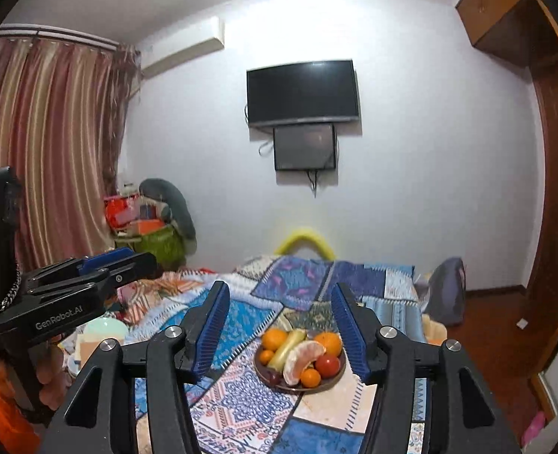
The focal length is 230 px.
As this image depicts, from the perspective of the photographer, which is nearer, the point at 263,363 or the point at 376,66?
the point at 263,363

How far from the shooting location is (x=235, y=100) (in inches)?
58.08

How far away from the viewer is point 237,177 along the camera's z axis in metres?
1.614

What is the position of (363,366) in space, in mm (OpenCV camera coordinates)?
(31, 50, 69)

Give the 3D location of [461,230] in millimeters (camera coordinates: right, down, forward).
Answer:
(1292, 19, 1268)

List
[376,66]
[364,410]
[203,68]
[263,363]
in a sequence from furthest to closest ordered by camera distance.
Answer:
[203,68] → [376,66] → [263,363] → [364,410]

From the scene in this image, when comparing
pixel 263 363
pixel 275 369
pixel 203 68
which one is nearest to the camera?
pixel 275 369

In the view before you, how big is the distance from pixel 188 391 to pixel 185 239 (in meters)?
1.526

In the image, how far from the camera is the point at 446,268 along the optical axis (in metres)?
1.223

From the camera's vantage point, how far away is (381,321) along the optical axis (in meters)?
0.546

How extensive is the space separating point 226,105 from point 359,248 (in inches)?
54.57

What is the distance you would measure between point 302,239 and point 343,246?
0.285m

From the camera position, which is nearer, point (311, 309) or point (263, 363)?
point (263, 363)

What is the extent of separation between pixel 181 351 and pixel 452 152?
1708 mm

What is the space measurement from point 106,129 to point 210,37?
117.3 centimetres

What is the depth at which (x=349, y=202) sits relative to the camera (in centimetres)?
145.5

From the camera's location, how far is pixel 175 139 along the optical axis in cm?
166.5

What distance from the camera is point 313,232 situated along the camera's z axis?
1.569 metres

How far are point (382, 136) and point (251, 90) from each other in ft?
2.978

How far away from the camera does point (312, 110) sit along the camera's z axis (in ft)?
4.272

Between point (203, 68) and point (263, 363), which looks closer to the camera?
point (263, 363)

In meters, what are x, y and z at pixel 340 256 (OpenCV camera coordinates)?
(0.425, 0.205, 1.560)

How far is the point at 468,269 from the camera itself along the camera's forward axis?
1311mm
